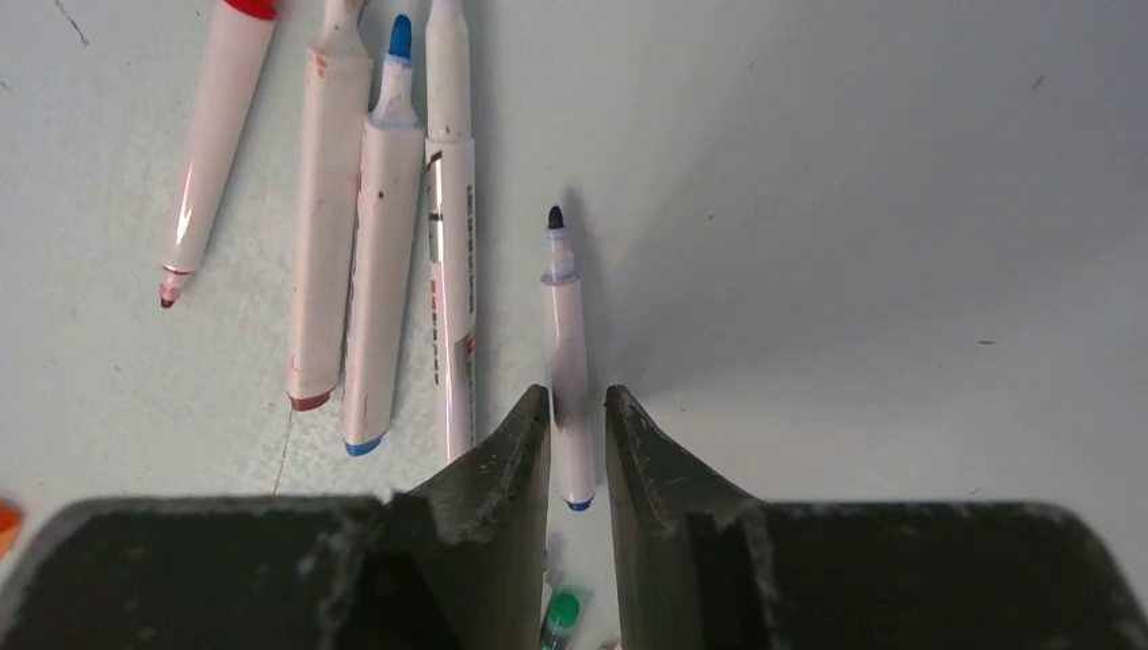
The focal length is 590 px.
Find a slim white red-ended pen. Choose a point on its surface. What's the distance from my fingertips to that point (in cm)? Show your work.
Where the fingertips would meet: at (576, 396), depth ≈ 14.9 cm
Slim white red-ended pen: at (201, 202), depth ≈ 13.4 cm
Ahead = object depth − fingertip depth = 13.4 − 14.9 = -1.5 cm
Right of the fingertips ≈ -8.7 cm
Down from the fingertips ≈ -4.7 cm
Total distance = √(ahead² + right² + down²) = √((-1.5)² + (-8.7)² + (-4.7)²) = 10.0 cm
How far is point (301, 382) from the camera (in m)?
0.150
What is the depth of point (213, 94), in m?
0.121
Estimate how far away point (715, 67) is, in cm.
11.1
